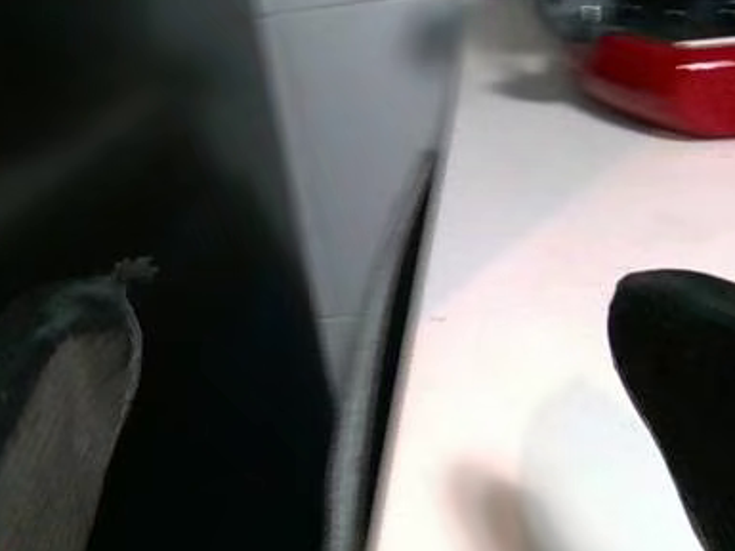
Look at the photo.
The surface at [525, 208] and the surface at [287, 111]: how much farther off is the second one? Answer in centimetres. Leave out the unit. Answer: 30.3
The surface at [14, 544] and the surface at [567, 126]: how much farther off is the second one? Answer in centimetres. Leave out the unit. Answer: 32.8
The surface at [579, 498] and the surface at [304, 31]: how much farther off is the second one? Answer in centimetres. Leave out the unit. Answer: 40.6
